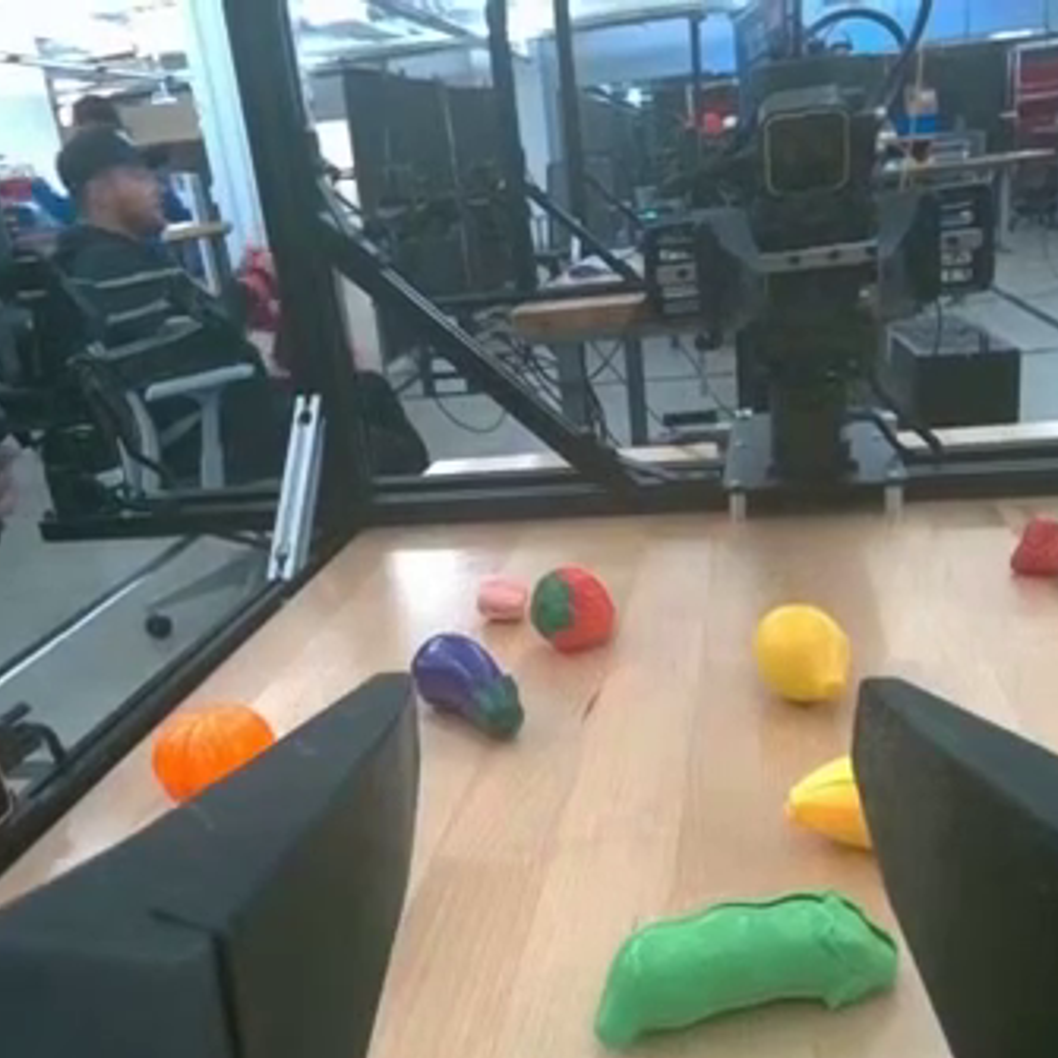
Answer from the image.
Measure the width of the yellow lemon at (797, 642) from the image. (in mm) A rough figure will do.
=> Approx. 41 mm.
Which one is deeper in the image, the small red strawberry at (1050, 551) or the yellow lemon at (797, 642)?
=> The small red strawberry.
